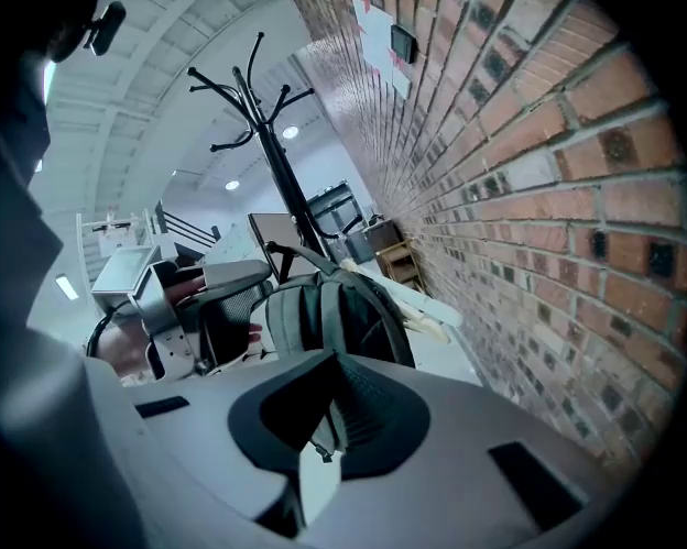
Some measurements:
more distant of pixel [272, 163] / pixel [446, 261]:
Pixel [446, 261]
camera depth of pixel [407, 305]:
11.0 inches
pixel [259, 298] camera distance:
7.9 inches
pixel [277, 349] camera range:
11.1 inches
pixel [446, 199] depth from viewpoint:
22.5 inches
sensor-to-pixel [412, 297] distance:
11.0 inches
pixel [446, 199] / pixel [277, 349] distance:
29.4 inches
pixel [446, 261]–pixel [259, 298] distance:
39.1 inches
